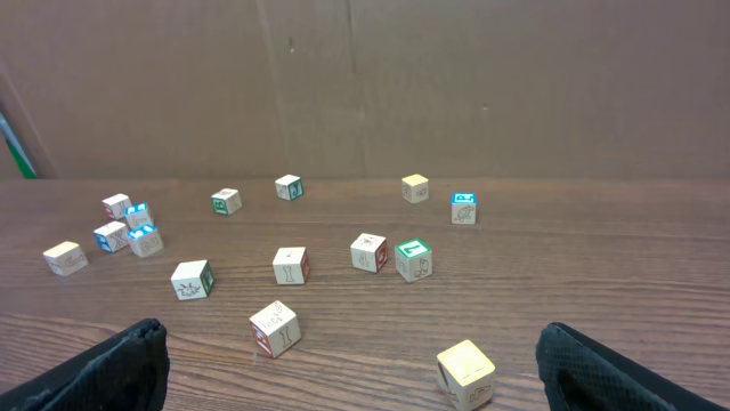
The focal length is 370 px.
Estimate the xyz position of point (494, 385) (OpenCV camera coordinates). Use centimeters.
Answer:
(10.0, 13.7, 27.9)

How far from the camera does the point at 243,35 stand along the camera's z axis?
60.2 centimetres

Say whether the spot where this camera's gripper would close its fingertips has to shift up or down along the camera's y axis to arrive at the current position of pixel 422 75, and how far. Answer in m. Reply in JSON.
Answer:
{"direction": "up", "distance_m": 0.230}

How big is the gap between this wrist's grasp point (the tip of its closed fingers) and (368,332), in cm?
25.7

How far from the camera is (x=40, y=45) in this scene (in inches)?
28.59

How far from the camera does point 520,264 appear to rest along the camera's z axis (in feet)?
1.322

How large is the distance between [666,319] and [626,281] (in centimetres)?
5.0

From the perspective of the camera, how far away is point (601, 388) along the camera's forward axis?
0.071 m

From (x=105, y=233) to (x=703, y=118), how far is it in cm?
83.3

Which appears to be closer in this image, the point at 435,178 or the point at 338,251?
the point at 338,251

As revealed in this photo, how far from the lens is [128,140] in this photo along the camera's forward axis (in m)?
0.783

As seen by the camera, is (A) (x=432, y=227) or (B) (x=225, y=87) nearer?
(A) (x=432, y=227)

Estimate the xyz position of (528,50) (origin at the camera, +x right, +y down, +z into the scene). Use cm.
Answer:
(23.4, -21.4, 51.6)

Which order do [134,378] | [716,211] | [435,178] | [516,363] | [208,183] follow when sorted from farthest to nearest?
[208,183], [435,178], [716,211], [516,363], [134,378]

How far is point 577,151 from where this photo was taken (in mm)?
561

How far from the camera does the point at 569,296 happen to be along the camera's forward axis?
35.1cm

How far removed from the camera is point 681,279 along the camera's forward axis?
13.99 inches

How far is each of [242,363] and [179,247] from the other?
0.836 ft

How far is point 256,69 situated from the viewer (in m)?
0.624

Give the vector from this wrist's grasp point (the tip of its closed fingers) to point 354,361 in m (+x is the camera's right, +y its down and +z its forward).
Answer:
(-0.006, 0.098, 0.216)

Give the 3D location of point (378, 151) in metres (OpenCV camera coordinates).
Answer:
(0.028, -0.090, 0.637)

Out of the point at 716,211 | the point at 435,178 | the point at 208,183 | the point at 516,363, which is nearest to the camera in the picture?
the point at 516,363

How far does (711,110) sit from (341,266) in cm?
53.9

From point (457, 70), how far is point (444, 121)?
0.080 meters

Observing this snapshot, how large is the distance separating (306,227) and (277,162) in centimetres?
22.3

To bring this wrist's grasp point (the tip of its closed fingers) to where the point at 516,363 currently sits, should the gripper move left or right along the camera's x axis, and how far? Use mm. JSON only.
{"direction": "right", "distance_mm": 123}

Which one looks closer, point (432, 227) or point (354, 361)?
point (354, 361)
